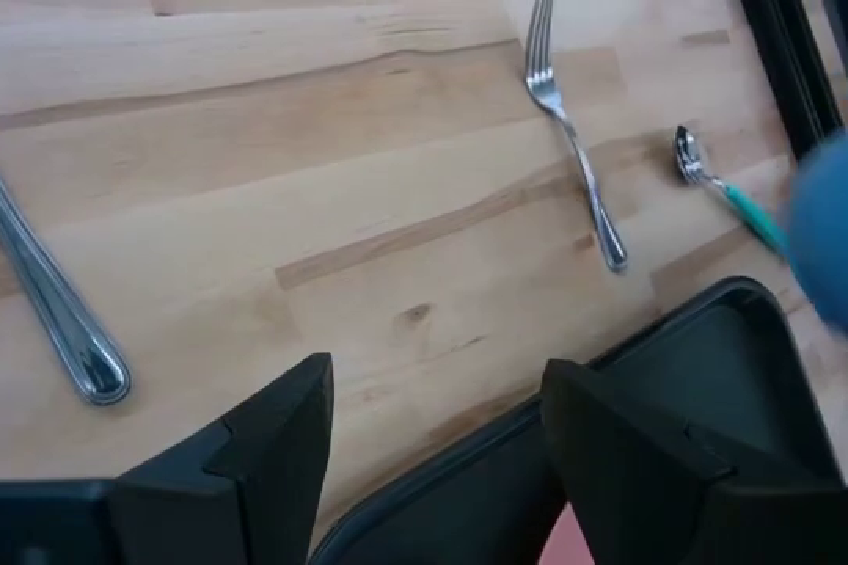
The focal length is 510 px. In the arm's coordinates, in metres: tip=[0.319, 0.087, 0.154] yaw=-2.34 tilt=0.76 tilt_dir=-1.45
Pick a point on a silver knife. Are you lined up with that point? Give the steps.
Silver knife: pixel (11, 228)
Going straight down, the gripper lands at: (250, 388)
Gap right in the picture ≈ -0.099 m
Gap up in the picture ≈ 0.062 m
Picture right, in the arm's axes = (cos(yaw), sin(yaw)) = (cos(-2.34), sin(-2.34)) = (-0.696, -0.718)
Picture up, in the arm's axes = (-sin(yaw), cos(yaw)) = (0.718, -0.696)
Move = gap right × picture right + gap up × picture up = -0.099 × (-0.696, -0.718) + 0.062 × (0.718, -0.696) = (0.113, 0.028) m
New position = tip + move = (0.319, 0.087) + (0.113, 0.028) = (0.432, 0.115) m
Length of the move = √(0.113² + 0.028²) = 0.116 m
Lined up (within 0.02 m)? 0.116 ≥ 0.02, so no
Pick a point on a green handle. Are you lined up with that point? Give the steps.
Green handle: pixel (732, 193)
Going straight down, the gripper lands at: (250, 388)
Gap right in the picture ≈ 0.390 m
Gap up in the picture ≈ 0.163 m
Picture right, in the arm's axes = (cos(yaw), sin(yaw)) = (cos(-2.34), sin(-2.34)) = (-0.696, -0.718)
Picture up, in the arm's axes = (-sin(yaw), cos(yaw)) = (0.718, -0.696)
Move = gap right × picture right + gap up × picture up = 0.390 × (-0.696, -0.718) + 0.163 × (0.718, -0.696) = (-0.154, -0.393) m
New position = tip + move = (0.319, 0.087) + (-0.154, -0.393) = (0.165, -0.306) m
Length of the move = √((-0.154)² + (-0.393)²) = 0.422 m
Lined up (within 0.02 m)? 0.422 ≥ 0.02, so no
